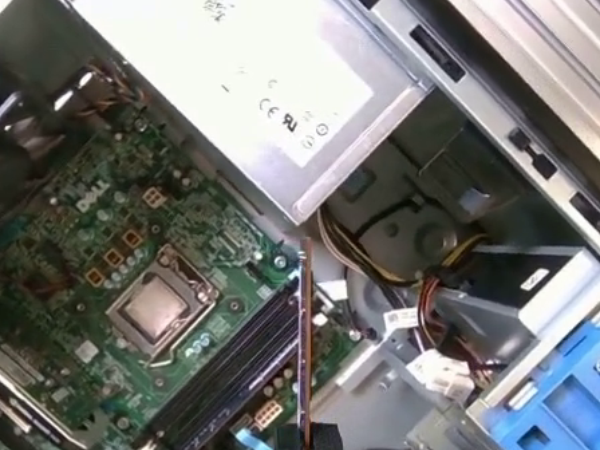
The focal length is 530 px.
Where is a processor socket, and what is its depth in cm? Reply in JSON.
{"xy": [172, 296], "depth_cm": 36.0}
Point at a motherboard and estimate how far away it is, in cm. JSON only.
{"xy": [133, 289], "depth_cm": 35.8}
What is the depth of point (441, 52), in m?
0.208
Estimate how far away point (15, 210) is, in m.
0.307
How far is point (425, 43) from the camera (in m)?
0.208
